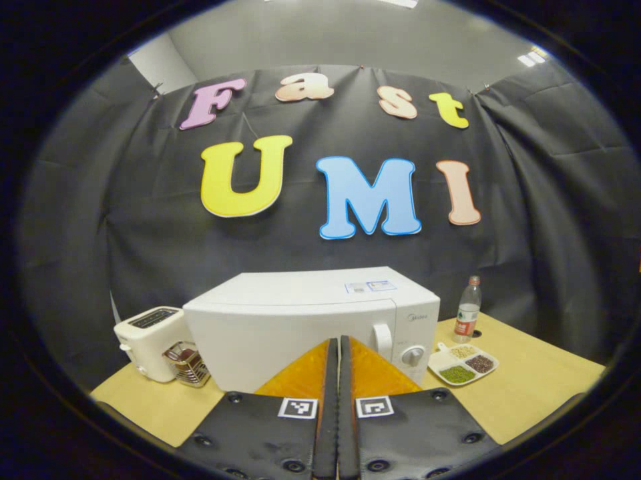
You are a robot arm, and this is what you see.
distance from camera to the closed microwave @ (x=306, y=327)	0.283 m.
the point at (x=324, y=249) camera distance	0.683 m.
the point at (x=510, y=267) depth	0.670 m.
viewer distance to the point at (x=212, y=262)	0.651 m.
